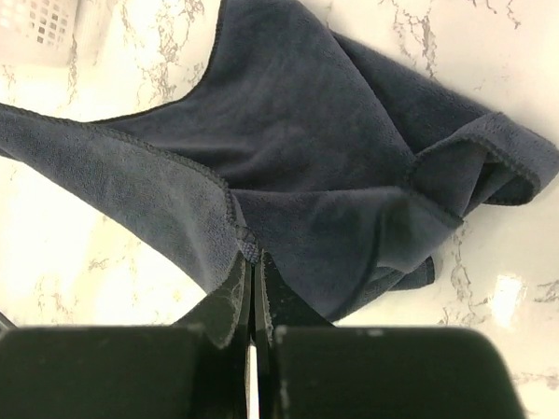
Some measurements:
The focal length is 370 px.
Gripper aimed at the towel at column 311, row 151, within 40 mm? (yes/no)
no
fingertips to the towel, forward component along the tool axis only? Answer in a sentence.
Projected onto the approach axis, the distance from the fingertips to the towel comes to 131 mm.
